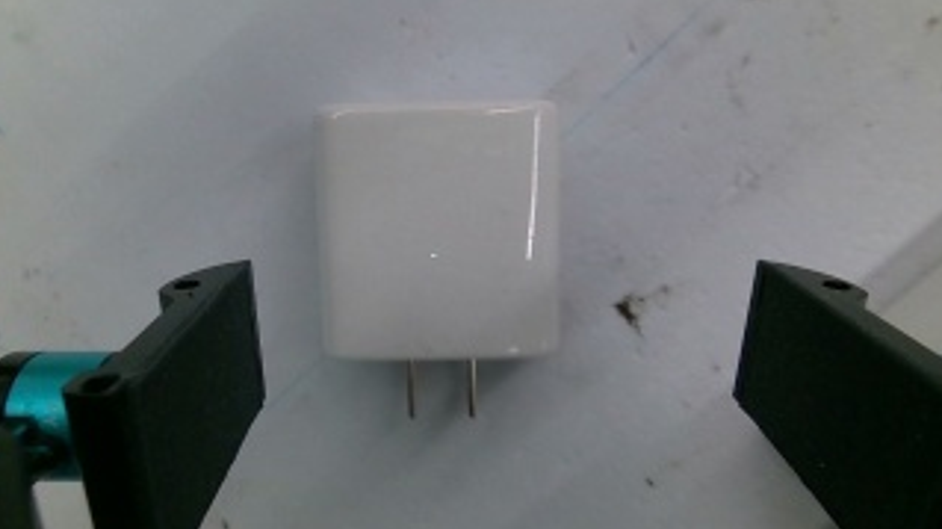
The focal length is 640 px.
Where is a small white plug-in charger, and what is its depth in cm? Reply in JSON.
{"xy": [435, 169], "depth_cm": 11.8}
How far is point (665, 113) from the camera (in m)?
0.14
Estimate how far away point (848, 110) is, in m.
0.14
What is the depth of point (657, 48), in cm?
14.2
